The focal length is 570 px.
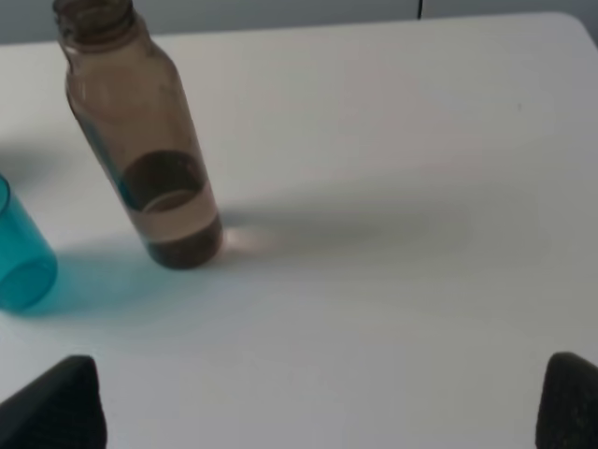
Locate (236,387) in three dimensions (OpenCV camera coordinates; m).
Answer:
(-0.043, 0.108, 0.380)

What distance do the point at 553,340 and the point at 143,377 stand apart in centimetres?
27.8

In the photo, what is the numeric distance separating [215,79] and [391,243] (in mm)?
260

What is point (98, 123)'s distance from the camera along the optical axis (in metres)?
0.317

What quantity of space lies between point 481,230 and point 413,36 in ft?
0.832

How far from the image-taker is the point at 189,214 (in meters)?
0.391

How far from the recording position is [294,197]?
47.5 cm

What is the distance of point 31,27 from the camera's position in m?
0.748

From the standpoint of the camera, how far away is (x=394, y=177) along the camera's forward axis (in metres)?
0.482

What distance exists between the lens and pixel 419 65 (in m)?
0.569

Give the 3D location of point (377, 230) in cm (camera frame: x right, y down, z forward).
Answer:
(6.1, 0.4, 45.0)

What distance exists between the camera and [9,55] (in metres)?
0.615

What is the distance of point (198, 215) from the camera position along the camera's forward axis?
1.308ft

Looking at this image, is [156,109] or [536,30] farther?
[536,30]

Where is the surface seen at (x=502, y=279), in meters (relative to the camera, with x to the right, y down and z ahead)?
(0.147, 0.039, 0.418)

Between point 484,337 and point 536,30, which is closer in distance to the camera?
point 484,337

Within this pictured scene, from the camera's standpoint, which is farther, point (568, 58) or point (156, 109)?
point (568, 58)

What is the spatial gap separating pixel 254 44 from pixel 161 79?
0.311 m

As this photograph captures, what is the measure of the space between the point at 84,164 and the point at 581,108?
448mm

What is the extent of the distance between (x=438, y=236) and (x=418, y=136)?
110 millimetres

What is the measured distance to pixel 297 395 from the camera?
374 mm
